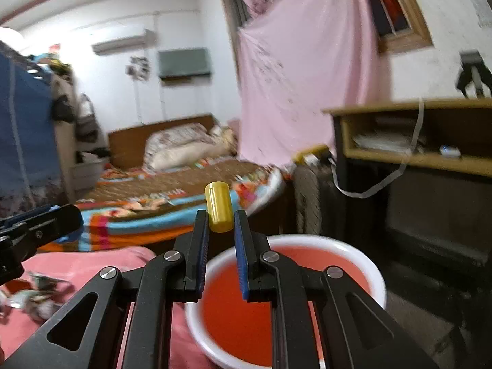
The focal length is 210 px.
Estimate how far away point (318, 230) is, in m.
0.703
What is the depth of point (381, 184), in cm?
42.7
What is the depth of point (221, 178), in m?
1.321
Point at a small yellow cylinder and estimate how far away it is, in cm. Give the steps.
Location: (217, 212)
Opposite edges: (206, 208), (231, 205)
Size in the image = √((231 - 206)² + (208 - 205)²) = 25 px
Physical size ≈ 1.5 cm
Distance from the camera = focal length · physical size / size in the image = 210 · 1.5 / 25 = 12.6 cm
